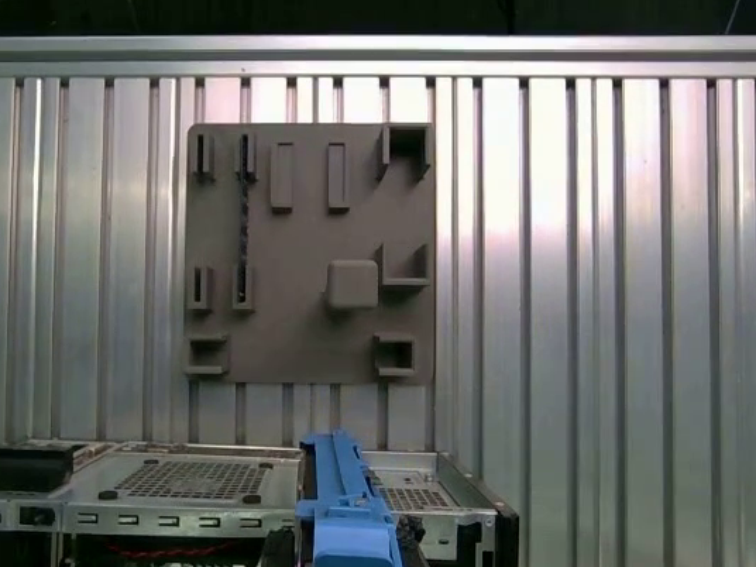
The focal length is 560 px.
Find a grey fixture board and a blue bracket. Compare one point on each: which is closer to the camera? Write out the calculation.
Grey fixture board: at (311, 265), depth ≈ 45.9 cm
Blue bracket: at (354, 529), depth ≈ 12.9 cm
Compare the depths: 12.9 < 45.9
Closer: blue bracket
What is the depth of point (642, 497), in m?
0.46
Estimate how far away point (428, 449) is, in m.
0.46
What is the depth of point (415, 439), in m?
0.46
